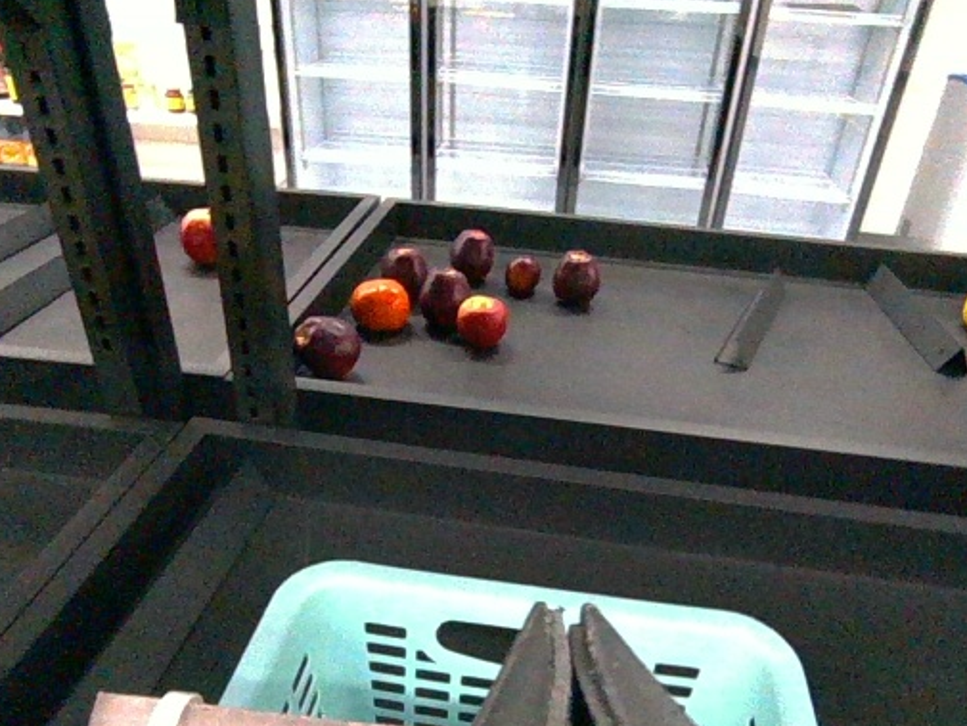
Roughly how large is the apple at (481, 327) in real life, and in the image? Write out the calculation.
True size ≈ 7.3 cm
Opposite edges: (478, 348), (486, 297)
Size in the image = √((486 − 478)² + (348 − 297)²) = 52 px
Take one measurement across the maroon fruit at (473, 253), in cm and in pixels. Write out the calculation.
True size ≈ 7.5 cm
Opposite edges: (457, 237), (490, 270)
Size in the image = √((490 − 457)² + (270 − 237)²) = 47 px
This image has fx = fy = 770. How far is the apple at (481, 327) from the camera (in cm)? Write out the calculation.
Depth = focal length × true size / size in the image = 770 × 7.3 / 52 = 108.1 cm
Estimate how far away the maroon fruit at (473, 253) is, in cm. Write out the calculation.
Depth = focal length × true size / size in the image = 770 × 7.5 / 47 = 122.9 cm
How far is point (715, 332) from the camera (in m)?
1.179
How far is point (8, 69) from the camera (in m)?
0.614
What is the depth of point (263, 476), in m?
0.775
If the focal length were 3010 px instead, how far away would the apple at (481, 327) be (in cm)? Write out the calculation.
Depth = focal length × true size / size in the image = 3010 × 7.3 / 52 = 422.6 cm
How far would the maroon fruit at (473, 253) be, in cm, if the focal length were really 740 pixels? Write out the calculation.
Depth = focal length × true size / size in the image = 740 × 7.5 / 47 = 118.1 cm
